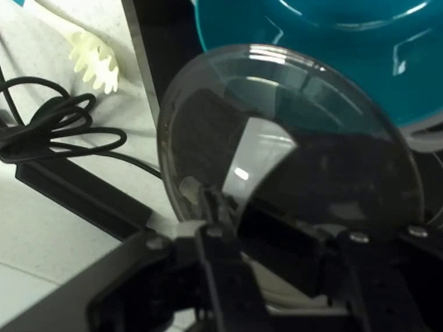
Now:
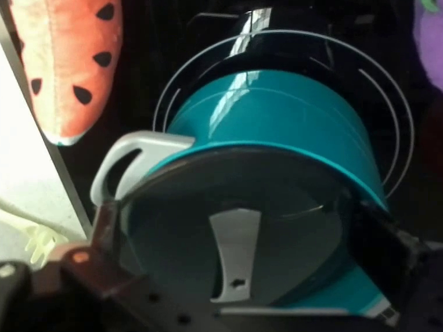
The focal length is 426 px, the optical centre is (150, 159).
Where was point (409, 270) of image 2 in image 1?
on the gripper
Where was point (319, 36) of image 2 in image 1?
out of view
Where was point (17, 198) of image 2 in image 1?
out of view
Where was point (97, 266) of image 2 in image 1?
on the gripper
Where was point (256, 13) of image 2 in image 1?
out of view
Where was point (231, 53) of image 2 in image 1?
out of view
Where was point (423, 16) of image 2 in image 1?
out of view
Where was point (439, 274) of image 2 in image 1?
on the gripper
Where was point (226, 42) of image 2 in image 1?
out of view
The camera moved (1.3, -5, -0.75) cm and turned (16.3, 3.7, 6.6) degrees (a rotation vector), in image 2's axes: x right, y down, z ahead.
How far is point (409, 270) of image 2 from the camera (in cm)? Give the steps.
Match in image 1: it moves with the camera, so can't triangulate
Depth by eye: about 12.4 cm
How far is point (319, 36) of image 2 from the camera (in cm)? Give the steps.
Match in image 1: out of view, so can't triangulate
Depth by eye: about 20.4 cm
